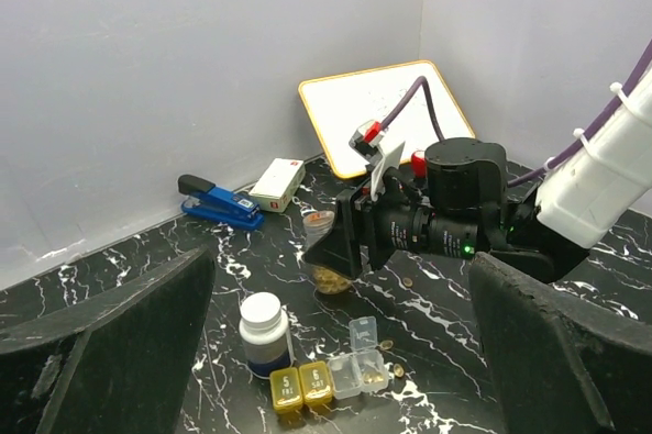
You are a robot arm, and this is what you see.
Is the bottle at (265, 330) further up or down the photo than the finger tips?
Down.
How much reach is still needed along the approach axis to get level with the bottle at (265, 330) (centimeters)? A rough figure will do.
Approximately 10 centimeters.
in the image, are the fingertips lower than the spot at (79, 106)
Yes.
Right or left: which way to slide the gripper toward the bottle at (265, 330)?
Left.
